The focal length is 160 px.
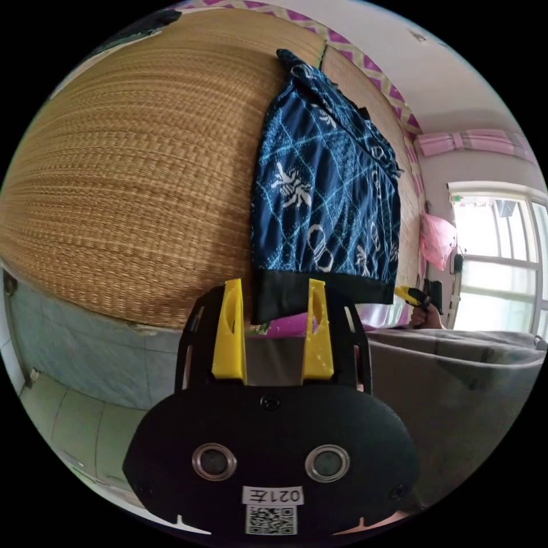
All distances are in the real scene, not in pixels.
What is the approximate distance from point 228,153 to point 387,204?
0.485 meters

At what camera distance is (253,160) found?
7.31 inches

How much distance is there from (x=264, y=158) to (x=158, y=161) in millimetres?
135

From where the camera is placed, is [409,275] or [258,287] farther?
[409,275]

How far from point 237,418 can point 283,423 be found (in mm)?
15

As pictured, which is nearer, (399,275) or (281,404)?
(281,404)

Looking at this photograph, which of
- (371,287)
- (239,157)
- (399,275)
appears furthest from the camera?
(399,275)

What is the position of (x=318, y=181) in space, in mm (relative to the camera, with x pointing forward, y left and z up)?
(246, -75, 168)

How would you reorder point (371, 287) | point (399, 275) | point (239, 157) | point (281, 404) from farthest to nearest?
1. point (399, 275)
2. point (371, 287)
3. point (239, 157)
4. point (281, 404)

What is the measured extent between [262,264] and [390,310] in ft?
1.783

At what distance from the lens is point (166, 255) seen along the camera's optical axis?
14.0cm

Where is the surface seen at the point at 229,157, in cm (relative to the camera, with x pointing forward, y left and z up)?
(16.6, 5.9, 15.3)

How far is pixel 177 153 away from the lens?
130mm

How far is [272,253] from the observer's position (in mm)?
199

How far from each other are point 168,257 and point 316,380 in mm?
163

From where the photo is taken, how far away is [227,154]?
0.164 metres

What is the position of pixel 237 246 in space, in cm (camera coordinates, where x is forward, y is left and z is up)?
(18.5, 4.4, 3.8)

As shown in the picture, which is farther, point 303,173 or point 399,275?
point 399,275

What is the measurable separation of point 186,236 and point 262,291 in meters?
0.106

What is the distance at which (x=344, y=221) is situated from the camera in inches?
11.51

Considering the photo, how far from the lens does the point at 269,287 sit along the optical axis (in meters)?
0.197

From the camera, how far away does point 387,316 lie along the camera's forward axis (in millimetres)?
488

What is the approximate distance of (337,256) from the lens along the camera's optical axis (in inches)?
10.92
